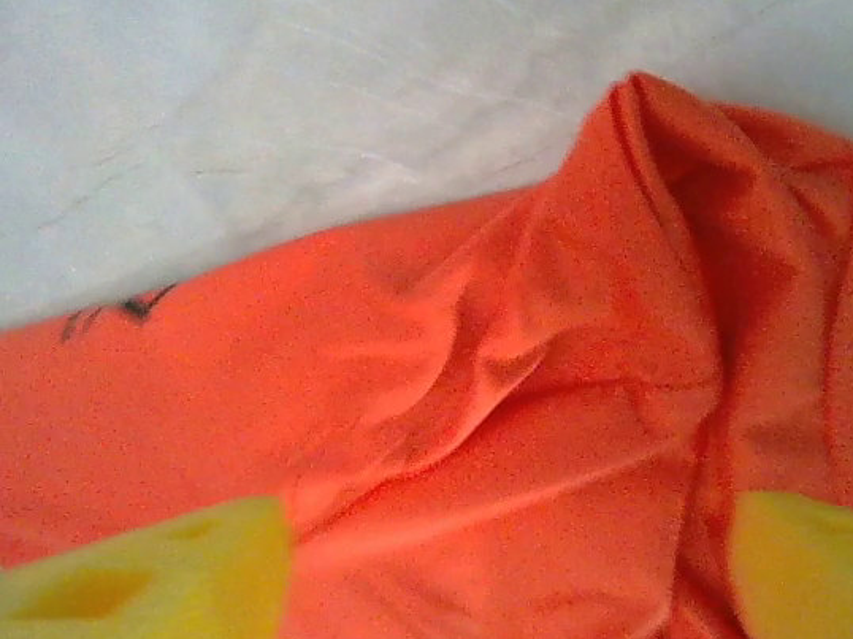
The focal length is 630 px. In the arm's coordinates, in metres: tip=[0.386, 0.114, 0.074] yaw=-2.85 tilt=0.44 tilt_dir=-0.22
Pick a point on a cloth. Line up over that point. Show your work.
Cloth: at (509, 401)
Where the gripper would land: (594, 399)
Gap right in the image ≈ -0.020 m
Gap up in the image ≈ -0.003 m
Image right, in the arm's axes = (cos(yaw), sin(yaw)) = (cos(-2.85), sin(-2.85)) = (-0.958, -0.287)
Image up, in the arm's axes = (-sin(yaw), cos(yaw)) = (0.287, -0.958)
Move = gap right * image right + gap up * image up = -0.020 * (-0.958, -0.287) + (-0.003) * (0.287, -0.958) = (0.018, 0.009) m
Goal = tip + move = (0.386, 0.114) + (0.018, 0.009) = (0.404, 0.123) m
Distance to move = sqrt(0.018^2 + 0.009^2) = 0.02012 m
Already lined up (within 0.02 m)? 0.02012 >= 0.02, so no
